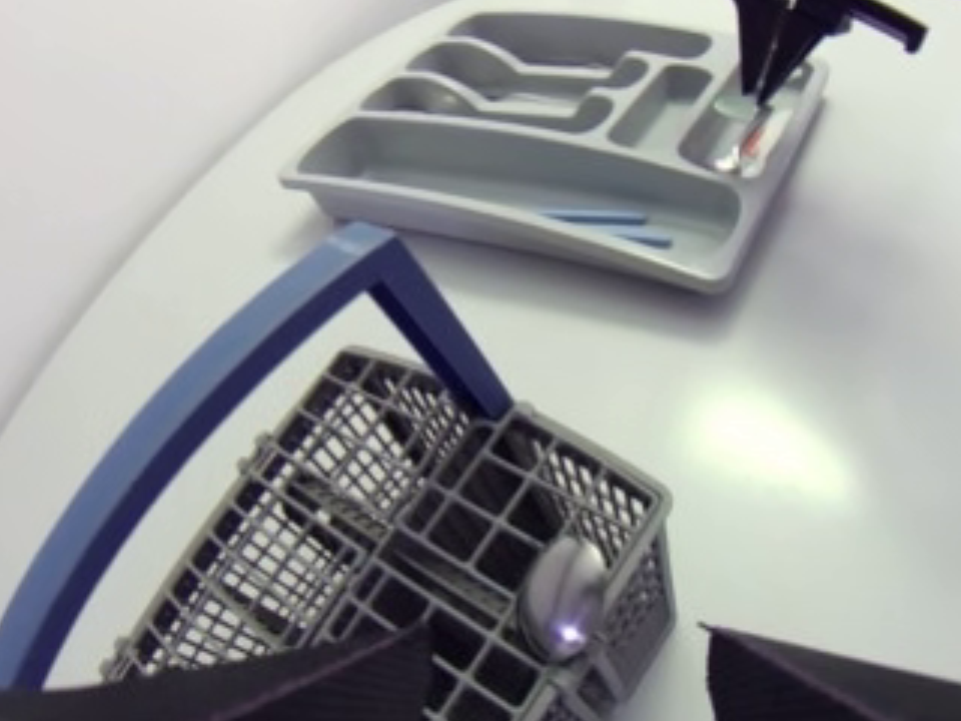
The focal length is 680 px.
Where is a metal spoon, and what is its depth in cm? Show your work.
Position in the image: (563, 590)
Opposite edges: (548, 662), (579, 537)
Size in pixels = sqrt((579 - 548)^2 + (662 - 537)^2) = 129 px
True size ≈ 3.5 cm
Depth = focal length * true size / size in pixels = 680 * 3.5 / 129 = 18.4 cm
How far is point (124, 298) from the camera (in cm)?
53.1
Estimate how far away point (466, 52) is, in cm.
53.1
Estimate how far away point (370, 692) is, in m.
0.082
